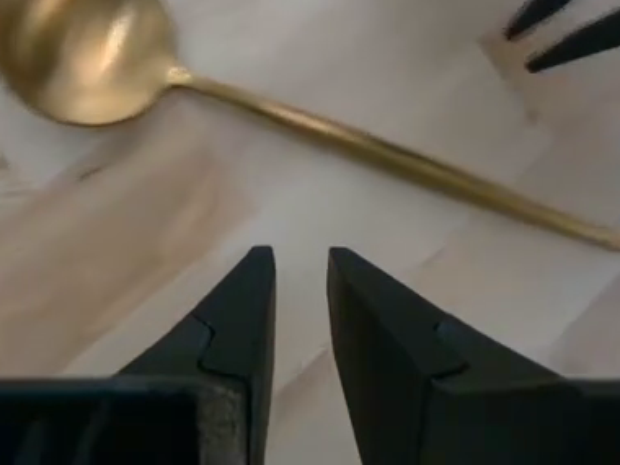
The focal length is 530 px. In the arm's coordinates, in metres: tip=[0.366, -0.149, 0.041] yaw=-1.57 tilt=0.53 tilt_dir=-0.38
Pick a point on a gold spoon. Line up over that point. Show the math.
Gold spoon: pixel (77, 30)
Where the gripper would land: (255, 262)
Offset right in the image ~ -0.054 m
Offset up in the image ~ 0.068 m
Image right, in the arm's axes = (cos(yaw), sin(yaw)) = (cos(-1.57), sin(-1.57)) = (0.001, -1.000)
Image up, in the arm's axes = (-sin(yaw), cos(yaw)) = (1.000, 0.001)
Move = offset right * image right + offset up * image up = -0.054 * (0.001, -1.000) + 0.068 * (1.000, 0.001) = (0.068, 0.054) m
Target = tip + move = (0.366, -0.149) + (0.068, 0.054) = (0.434, -0.095) m
Distance to move = sqrt(0.068**2 + 0.054**2) = 0.087 m
Already lined up (within 0.02 m)? 0.087 >= 0.02, so no
